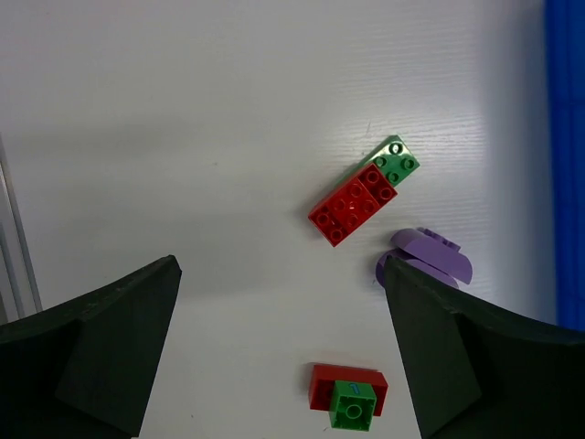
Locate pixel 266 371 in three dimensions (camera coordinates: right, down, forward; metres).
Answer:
(-0.027, 0.136, 0.320)

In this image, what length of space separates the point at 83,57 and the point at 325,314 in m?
0.278

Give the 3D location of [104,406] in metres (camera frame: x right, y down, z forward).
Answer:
(-0.050, 0.049, 0.093)

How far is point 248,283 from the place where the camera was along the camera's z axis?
0.994 feet

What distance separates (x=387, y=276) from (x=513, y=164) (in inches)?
8.75

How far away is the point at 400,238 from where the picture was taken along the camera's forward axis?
29.1 cm

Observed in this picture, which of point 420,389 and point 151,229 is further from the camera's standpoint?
point 151,229

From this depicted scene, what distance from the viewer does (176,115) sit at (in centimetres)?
27.4

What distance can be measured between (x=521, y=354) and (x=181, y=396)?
1.064 feet

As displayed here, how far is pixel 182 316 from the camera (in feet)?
1.001

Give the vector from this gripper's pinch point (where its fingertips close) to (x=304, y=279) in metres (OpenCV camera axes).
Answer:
(0.014, 0.032, 0.157)

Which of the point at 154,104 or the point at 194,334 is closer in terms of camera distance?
the point at 154,104

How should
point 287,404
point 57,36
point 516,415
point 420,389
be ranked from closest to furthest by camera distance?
point 516,415
point 420,389
point 57,36
point 287,404

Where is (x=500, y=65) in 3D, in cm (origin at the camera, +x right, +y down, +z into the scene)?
(16.3, -12.4, 28.3)

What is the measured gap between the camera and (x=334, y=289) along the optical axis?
0.309m

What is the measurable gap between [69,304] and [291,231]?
21.0 cm

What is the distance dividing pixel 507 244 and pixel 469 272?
6.0cm

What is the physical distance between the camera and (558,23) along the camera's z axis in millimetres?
269

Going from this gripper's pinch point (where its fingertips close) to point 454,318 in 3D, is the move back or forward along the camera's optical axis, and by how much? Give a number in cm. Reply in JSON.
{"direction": "back", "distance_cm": 6.5}

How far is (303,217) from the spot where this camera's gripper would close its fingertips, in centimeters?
14.9

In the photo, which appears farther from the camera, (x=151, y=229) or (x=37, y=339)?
(x=151, y=229)

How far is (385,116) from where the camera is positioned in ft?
0.934

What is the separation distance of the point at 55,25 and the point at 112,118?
74mm

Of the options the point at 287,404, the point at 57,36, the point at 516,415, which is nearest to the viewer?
the point at 516,415

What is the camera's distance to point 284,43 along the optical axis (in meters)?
0.270

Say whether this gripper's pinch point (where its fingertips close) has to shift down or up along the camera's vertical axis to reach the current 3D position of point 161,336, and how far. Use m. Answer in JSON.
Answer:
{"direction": "down", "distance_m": 0.024}

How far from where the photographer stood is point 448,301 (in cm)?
9.4
